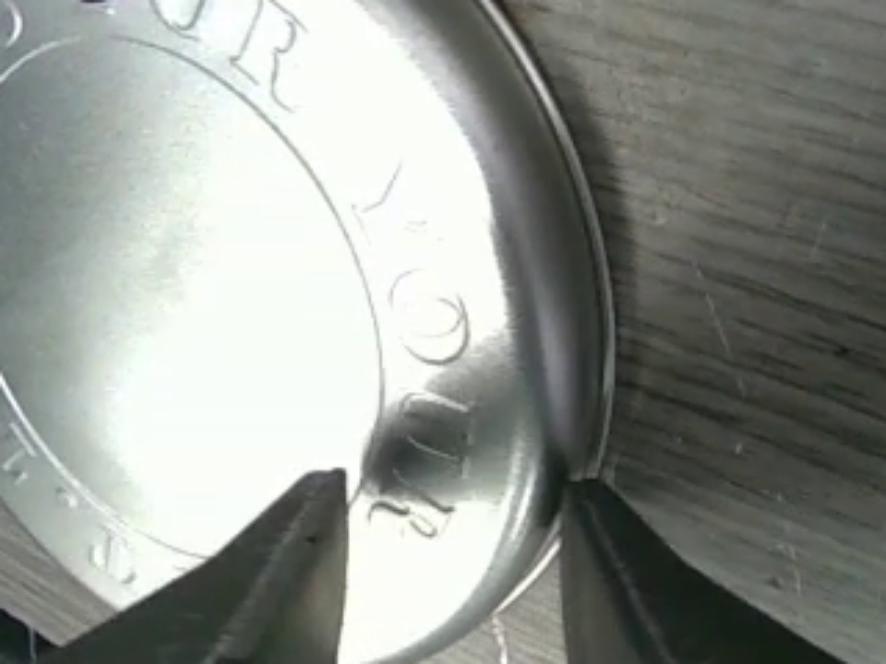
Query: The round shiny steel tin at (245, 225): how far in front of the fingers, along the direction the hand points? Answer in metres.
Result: 0.029 m
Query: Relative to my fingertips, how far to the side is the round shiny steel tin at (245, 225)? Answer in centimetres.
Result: Left: 2.8 cm
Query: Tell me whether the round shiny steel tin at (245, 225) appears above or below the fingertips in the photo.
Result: Above
